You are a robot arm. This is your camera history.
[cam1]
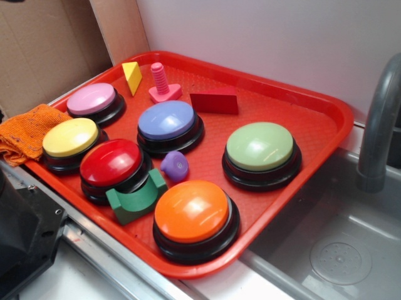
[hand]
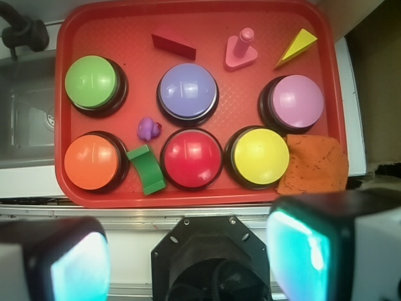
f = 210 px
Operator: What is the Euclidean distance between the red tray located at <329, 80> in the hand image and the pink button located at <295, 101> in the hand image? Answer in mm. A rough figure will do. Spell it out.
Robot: Ninety-two millimetres
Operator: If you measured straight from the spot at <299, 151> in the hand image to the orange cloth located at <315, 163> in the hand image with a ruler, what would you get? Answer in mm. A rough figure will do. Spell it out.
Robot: Thirty-one millimetres
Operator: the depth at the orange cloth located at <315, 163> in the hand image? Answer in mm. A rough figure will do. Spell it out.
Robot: Three hundred twenty-two millimetres
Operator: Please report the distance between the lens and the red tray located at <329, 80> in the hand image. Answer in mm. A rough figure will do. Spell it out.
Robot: Three hundred fifty-one millimetres
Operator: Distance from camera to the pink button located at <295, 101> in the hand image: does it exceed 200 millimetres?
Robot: Yes
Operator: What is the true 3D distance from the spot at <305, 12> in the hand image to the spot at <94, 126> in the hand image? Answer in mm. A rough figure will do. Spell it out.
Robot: Four hundred fourteen millimetres
